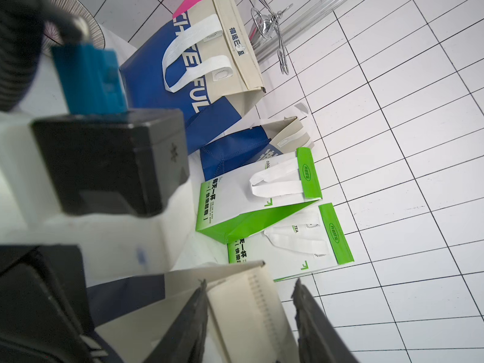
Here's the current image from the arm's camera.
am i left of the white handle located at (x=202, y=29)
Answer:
nope
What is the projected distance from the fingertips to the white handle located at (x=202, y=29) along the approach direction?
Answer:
13.4in
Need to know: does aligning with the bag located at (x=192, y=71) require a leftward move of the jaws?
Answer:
yep
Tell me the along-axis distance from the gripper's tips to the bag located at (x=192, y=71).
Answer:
11.9in
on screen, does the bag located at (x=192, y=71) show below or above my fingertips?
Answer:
above
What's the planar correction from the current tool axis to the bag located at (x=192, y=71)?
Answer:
left: 3.8in; up: 3.6in
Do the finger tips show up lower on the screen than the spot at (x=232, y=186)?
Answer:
yep
